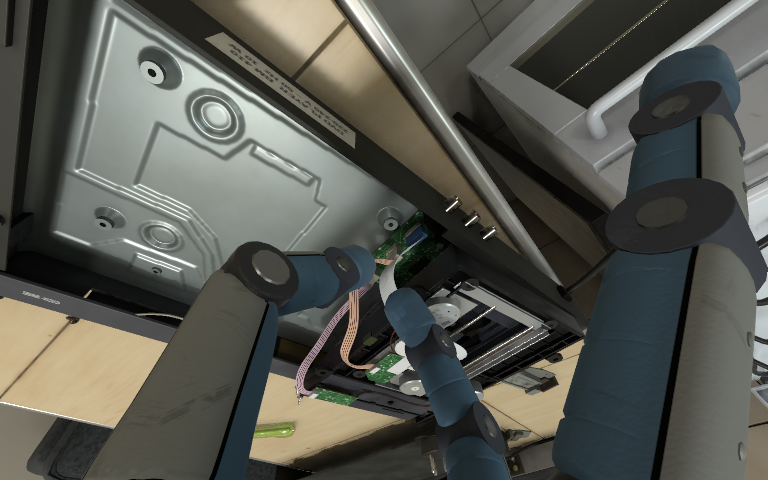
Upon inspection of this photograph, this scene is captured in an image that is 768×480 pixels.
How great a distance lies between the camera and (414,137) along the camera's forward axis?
17.6cm

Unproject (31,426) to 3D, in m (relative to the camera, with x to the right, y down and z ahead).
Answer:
(-1.361, 0.720, 1.176)

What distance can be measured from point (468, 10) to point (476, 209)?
3.052 feet

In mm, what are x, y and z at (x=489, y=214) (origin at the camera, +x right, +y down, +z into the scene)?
(75, -18, 215)

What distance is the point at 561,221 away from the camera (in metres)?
0.74

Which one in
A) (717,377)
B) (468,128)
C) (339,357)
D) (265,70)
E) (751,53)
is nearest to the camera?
(717,377)

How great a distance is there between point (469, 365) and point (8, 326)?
0.40 meters

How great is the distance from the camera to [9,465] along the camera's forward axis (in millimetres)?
1092

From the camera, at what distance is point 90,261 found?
0.21 meters

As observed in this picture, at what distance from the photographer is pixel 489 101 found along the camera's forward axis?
103.4 centimetres

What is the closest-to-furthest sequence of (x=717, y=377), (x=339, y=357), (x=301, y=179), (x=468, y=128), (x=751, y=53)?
(x=717, y=377) → (x=301, y=179) → (x=339, y=357) → (x=751, y=53) → (x=468, y=128)

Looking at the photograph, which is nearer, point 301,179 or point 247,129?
point 247,129

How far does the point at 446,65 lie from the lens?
0.96 metres

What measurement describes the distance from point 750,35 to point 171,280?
65.5cm

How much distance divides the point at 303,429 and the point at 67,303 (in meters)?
0.37

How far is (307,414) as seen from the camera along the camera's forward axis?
1.384 feet

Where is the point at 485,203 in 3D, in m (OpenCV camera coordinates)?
(0.071, -0.026, 0.213)

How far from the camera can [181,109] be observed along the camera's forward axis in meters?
0.15

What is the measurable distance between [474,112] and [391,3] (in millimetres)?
419

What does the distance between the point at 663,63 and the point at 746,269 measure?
2.52 inches

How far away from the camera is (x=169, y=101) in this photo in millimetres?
152

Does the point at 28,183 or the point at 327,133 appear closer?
the point at 327,133

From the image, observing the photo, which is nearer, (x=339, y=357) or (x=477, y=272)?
(x=477, y=272)
